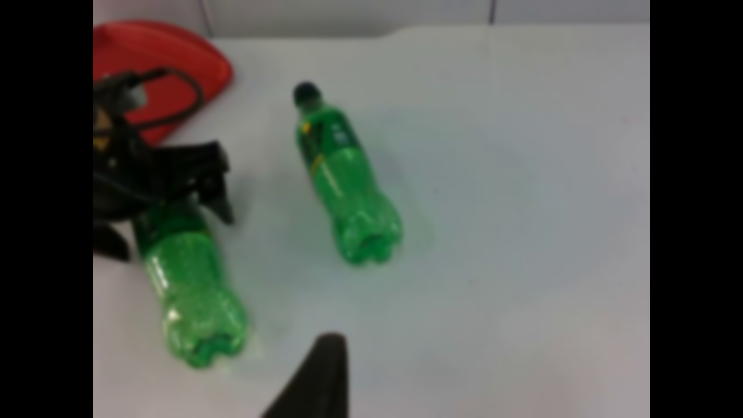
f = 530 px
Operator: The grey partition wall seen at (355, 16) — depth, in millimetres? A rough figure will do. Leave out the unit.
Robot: 726
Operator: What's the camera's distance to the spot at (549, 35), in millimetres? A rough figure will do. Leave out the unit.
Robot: 690
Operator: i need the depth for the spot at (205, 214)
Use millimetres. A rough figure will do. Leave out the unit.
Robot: 521
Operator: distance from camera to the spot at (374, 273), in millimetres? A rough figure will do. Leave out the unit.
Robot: 465
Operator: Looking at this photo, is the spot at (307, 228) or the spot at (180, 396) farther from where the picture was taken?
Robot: spot at (307, 228)
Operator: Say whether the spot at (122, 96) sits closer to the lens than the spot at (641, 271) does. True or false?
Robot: true
